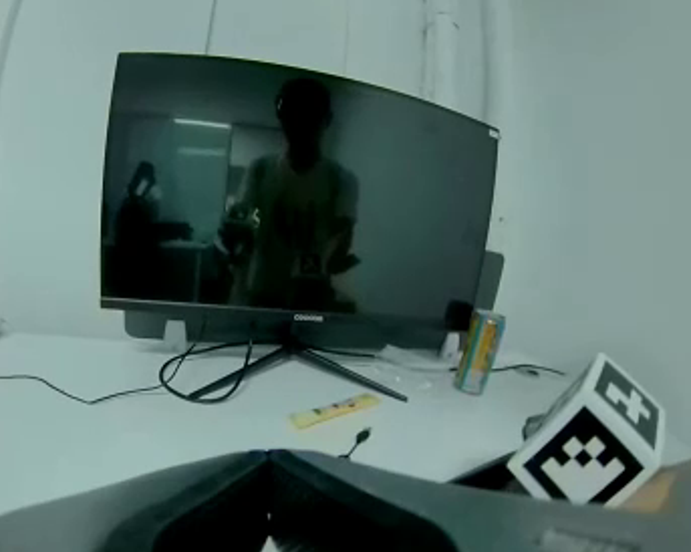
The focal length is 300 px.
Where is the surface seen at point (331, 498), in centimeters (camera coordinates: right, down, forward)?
(-0.1, 5.9, 7.0)

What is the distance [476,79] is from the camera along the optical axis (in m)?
0.765

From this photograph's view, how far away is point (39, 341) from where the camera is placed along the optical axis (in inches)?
13.69

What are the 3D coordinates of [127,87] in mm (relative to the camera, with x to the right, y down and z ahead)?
(-265, -257, 294)

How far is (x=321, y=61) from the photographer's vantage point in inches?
23.63

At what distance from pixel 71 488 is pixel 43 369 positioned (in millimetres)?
247

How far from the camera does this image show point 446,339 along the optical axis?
69.0 centimetres

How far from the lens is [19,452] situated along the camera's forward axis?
0.155 meters

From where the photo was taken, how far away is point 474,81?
0.763 meters

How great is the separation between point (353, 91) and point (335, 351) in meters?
0.434

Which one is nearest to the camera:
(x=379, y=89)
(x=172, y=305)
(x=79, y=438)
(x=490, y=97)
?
(x=79, y=438)

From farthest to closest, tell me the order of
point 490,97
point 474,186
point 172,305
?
point 490,97 → point 474,186 → point 172,305

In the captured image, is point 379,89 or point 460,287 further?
point 460,287

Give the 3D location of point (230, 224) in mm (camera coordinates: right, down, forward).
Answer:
(-149, -71, 381)

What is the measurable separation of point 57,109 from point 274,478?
734mm

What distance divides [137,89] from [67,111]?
0.987 ft

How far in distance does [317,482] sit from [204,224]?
0.363 meters

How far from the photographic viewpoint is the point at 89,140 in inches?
16.86

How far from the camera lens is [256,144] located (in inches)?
14.73

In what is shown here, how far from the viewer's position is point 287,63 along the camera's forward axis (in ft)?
1.876

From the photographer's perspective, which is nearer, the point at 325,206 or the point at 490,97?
the point at 325,206

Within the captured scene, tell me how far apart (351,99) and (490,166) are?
269 mm

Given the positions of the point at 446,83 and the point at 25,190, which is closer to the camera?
the point at 25,190
